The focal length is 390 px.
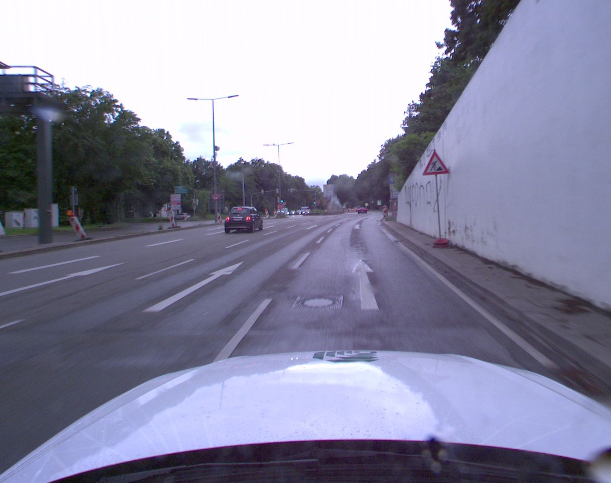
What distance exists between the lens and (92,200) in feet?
138

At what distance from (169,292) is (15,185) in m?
36.9

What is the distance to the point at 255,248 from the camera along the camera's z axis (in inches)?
555

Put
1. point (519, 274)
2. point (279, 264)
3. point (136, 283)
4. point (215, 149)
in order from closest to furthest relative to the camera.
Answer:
point (519, 274) < point (136, 283) < point (279, 264) < point (215, 149)

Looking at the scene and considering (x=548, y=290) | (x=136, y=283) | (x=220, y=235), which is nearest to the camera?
(x=548, y=290)

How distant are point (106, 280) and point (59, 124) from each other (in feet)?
128

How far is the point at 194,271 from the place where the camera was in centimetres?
950

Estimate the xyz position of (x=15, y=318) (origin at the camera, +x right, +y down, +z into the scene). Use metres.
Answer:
(-4.02, 1.03, 6.02)

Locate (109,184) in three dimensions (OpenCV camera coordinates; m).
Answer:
(-21.31, -6.33, 44.74)

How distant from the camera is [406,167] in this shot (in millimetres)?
20322

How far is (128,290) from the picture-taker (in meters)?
7.66

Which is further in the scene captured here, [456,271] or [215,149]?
[215,149]

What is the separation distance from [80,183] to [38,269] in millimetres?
35297

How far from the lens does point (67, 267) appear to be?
10572 millimetres

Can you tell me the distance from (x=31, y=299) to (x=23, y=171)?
36231 millimetres

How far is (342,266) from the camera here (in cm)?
937

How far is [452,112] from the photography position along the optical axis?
1094 centimetres

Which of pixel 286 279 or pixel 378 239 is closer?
pixel 286 279

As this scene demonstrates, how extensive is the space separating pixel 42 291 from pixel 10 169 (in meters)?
35.3

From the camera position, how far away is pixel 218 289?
7.45 metres

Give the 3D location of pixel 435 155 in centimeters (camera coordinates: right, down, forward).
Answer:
(412, -265, 1169)

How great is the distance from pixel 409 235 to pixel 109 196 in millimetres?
41588

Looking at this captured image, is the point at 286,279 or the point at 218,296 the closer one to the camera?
the point at 218,296
